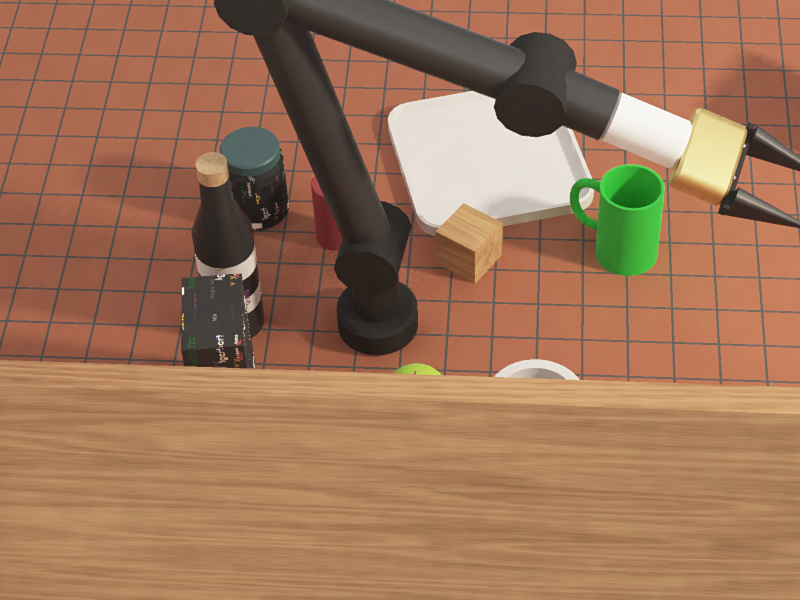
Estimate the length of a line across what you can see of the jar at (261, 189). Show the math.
True size ≈ 11.0 cm
Edge pixels: (244, 128), (272, 225)
Size in pixels = √((272 - 244)² + (225 - 128)²) = 101 px
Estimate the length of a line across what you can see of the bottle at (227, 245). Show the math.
True size ≈ 5.9 cm
Edge pixels: (194, 251), (253, 241)
Size in pixels = √((253 - 194)² + (251 - 241)²) = 60 px
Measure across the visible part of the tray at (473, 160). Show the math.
True size ≈ 20.1 cm
Edge pixels: (402, 173), (576, 142)
Size in pixels = √((576 - 402)² + (173 - 142)²) = 177 px
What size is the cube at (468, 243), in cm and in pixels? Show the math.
True size ≈ 6.9 cm
Edge pixels: (453, 271), (484, 214)
Size in pixels = √((484 - 453)² + (271 - 214)²) = 65 px
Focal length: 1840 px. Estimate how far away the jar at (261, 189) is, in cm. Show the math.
Depth = focal length · true size / size in pixels = 1840 · 11.0 / 101 = 200.4 cm
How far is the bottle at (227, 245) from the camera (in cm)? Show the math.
Depth = focal length · true size / size in pixels = 1840 · 5.9 / 60 = 180.9 cm
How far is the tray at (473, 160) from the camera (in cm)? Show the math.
Depth = focal length · true size / size in pixels = 1840 · 20.1 / 177 = 208.9 cm
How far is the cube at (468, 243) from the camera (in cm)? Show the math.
Depth = focal length · true size / size in pixels = 1840 · 6.9 / 65 = 195.3 cm
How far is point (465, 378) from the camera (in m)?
1.11
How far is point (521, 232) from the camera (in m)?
1.98
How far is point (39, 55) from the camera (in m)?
2.19
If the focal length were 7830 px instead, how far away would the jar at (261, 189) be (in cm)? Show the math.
Depth = focal length · true size / size in pixels = 7830 · 11.0 / 101 = 852.8 cm
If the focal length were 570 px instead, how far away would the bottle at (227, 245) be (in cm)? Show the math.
Depth = focal length · true size / size in pixels = 570 · 5.9 / 60 = 56.0 cm
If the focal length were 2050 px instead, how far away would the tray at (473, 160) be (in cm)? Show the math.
Depth = focal length · true size / size in pixels = 2050 · 20.1 / 177 = 232.8 cm
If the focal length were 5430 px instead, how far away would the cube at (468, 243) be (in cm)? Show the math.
Depth = focal length · true size / size in pixels = 5430 · 6.9 / 65 = 576.4 cm
